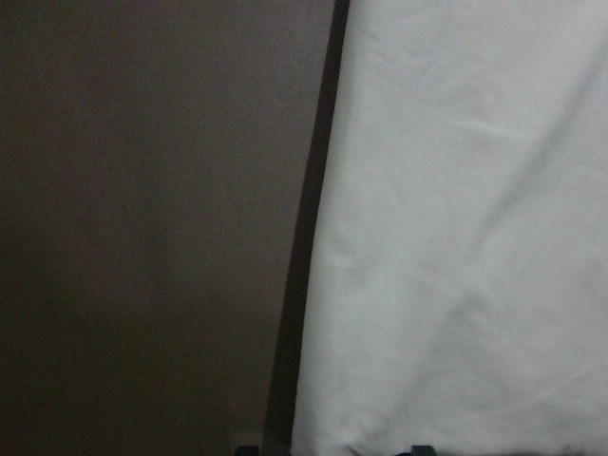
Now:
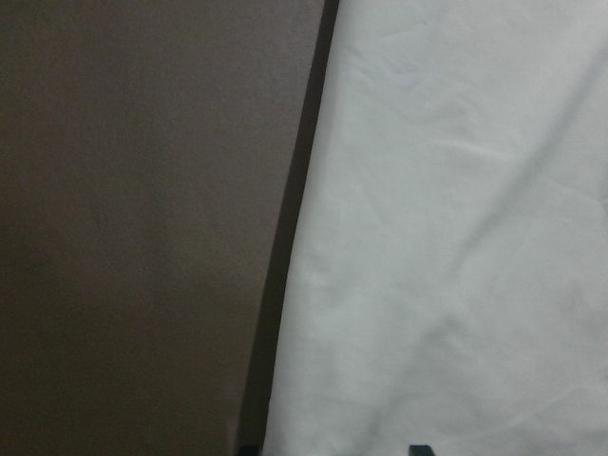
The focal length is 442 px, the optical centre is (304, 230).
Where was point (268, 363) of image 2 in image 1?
[296, 344]
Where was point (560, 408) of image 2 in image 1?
[583, 384]
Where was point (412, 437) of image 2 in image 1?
[439, 414]
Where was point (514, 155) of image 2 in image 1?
[529, 133]
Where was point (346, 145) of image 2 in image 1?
[364, 128]
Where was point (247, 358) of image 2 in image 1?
[276, 340]
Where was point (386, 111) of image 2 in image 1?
[402, 93]
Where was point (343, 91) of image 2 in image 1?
[359, 75]
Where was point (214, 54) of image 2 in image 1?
[232, 42]
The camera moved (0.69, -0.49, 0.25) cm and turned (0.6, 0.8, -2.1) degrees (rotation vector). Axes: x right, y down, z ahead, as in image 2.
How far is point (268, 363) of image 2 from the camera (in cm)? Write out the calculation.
Same point in image 1: (296, 344)
Lens distortion: small
With the camera's turn undone = (296, 344) rotated by (-0.6, -0.8, 2.1) degrees = (286, 349)
Parallax in x = 286 - 268 = 18 px
Pixels from centre = 286 - 304 = -18 px
Depth = (focal length * move right - pixels from centre * move ahead) / parallax = (442 * 0.69 - (-18) * 0.25) / 18 = (304.98 - (-4.5)) / 18 = 309.48 / 18 = 17.2 cm
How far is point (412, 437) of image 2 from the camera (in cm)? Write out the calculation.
Same point in image 1: (439, 414)
Lens distortion: small
With the camera's turn undone = (439, 414) rotated by (-0.6, -0.8, 2.1) degrees = (426, 423)
Parallax in x = 426 - 412 = 14 px
Pixels from centre = 426 - 304 = 122 px
Depth = (focal length * move right - pixels from centre * move ahead) / parallax = (442 * 0.69 - 122 * 0.25) / 14 = (304.98 - 30.5) / 14 = 274.48 / 14 = 19.6 cm
